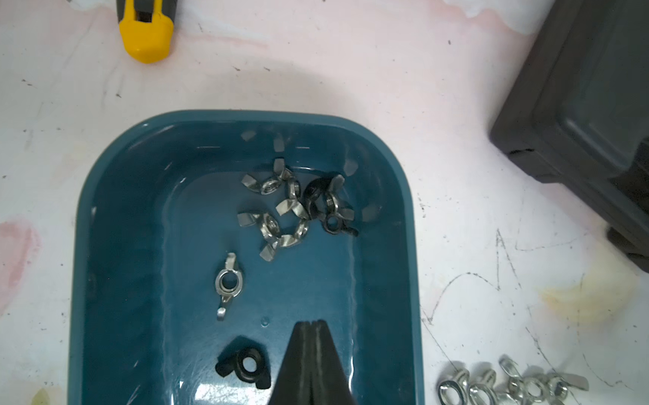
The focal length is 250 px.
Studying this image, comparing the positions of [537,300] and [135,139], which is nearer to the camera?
[135,139]

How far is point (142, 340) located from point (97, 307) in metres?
0.048

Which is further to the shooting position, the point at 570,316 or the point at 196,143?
the point at 570,316

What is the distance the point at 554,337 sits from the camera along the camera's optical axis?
250 millimetres

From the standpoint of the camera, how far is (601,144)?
0.598 feet

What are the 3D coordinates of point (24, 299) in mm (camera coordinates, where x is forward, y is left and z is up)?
(152, 191, -58)

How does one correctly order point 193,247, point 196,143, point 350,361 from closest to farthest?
point 196,143, point 193,247, point 350,361

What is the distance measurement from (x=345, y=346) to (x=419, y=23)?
0.869ft

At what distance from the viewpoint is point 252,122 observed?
5.00 inches

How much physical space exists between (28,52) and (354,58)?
232 mm

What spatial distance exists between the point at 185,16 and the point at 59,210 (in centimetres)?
15.6

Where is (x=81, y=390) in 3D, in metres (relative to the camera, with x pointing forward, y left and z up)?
(0.110, 0.109, -0.079)

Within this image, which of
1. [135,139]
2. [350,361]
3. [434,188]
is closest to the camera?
[135,139]

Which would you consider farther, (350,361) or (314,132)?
(350,361)

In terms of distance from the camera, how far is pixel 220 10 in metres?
0.186

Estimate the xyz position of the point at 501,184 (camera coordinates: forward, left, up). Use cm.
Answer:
(24.2, -16.2, 1.6)

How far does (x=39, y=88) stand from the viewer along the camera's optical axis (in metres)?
0.157

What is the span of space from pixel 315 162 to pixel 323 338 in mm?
127

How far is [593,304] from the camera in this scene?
26.3 centimetres

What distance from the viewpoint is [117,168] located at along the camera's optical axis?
4.62 inches

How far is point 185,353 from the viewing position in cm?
17.3

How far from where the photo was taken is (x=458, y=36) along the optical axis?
0.237 meters

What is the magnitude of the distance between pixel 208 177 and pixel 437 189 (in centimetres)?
18.8
